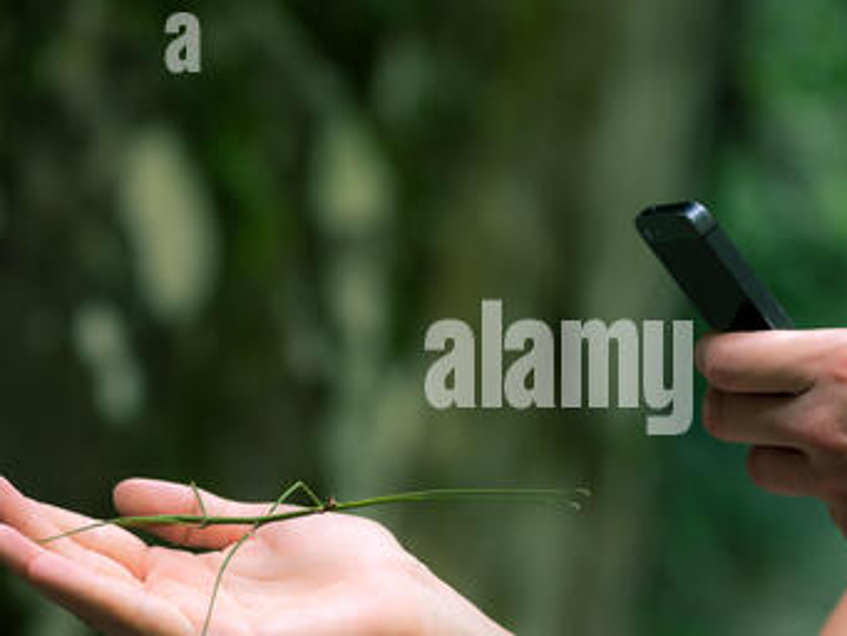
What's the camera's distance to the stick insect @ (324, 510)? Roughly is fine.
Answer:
34 in or so.
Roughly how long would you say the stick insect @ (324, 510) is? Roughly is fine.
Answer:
Somewhere around 9 in.
